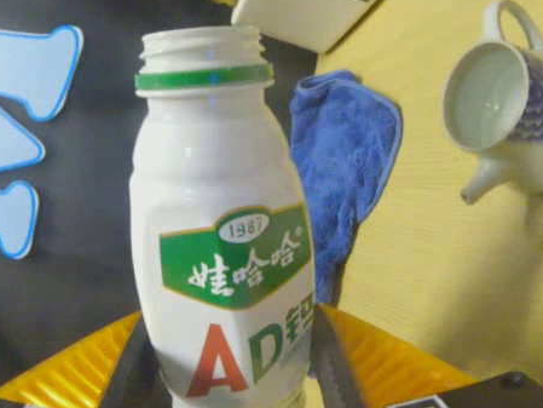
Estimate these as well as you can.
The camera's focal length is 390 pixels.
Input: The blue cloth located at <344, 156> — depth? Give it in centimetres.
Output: By my estimate, the blue cloth located at <344, 156> is 41.7 centimeters from the camera.
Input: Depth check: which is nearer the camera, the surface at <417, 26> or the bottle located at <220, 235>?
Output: Of the surface at <417, 26> and the bottle located at <220, 235>, the camera is closer to the bottle located at <220, 235>.
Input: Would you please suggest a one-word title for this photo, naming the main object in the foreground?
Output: Bottle
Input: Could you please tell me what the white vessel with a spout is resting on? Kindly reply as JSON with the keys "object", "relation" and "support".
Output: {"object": "white vessel with a spout", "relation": "on", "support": "pale wood-grain surface"}
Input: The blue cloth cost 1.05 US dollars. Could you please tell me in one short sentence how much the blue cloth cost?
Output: The blue cloth cost 1.05 US dollars.
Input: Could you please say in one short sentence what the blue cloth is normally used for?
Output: It is normally used for wiping or drying things.
